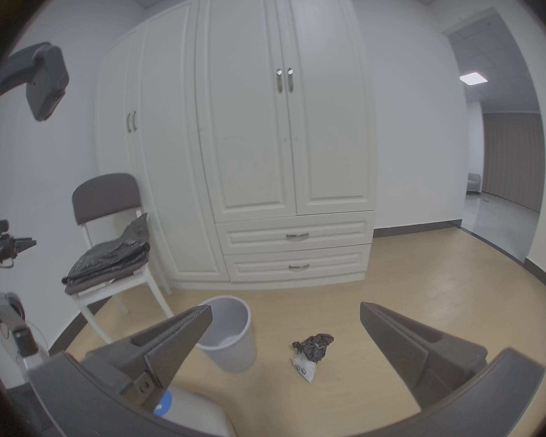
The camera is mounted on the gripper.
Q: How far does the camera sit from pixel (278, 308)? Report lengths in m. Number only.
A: 0.759
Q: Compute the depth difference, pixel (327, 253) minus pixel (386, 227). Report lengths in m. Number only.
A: -0.504
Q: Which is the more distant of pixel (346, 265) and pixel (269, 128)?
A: pixel (346, 265)
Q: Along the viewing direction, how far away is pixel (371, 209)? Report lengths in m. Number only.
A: 0.705
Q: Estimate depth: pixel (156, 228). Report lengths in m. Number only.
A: 0.805
